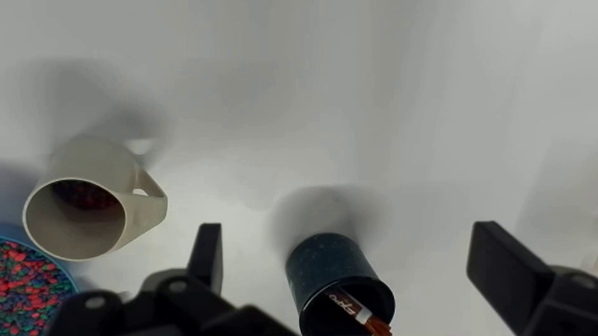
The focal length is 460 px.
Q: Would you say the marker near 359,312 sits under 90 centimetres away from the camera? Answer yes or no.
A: yes
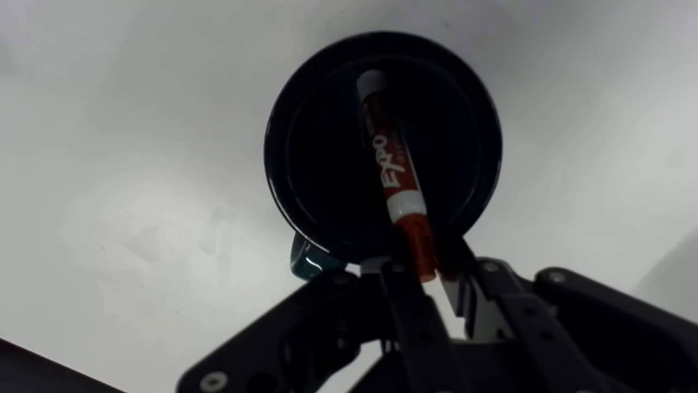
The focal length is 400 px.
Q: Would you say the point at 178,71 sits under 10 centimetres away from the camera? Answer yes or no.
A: no
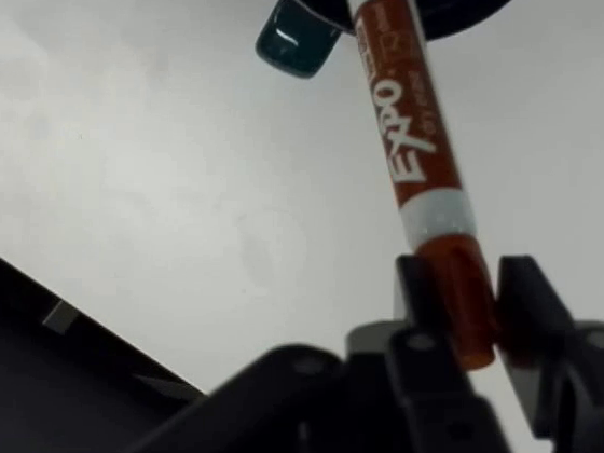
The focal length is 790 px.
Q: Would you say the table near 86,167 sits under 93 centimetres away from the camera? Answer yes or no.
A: yes
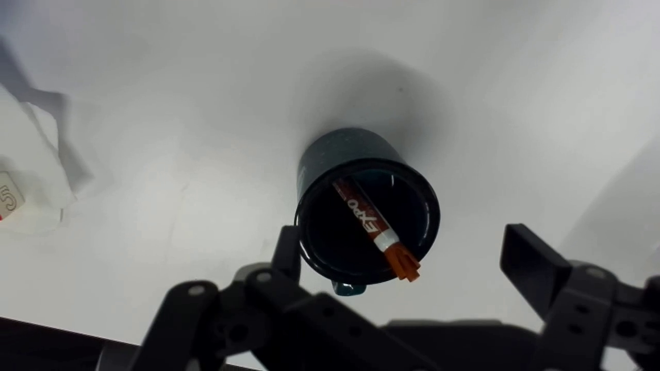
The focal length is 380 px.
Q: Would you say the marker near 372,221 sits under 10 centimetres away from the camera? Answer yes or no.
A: no
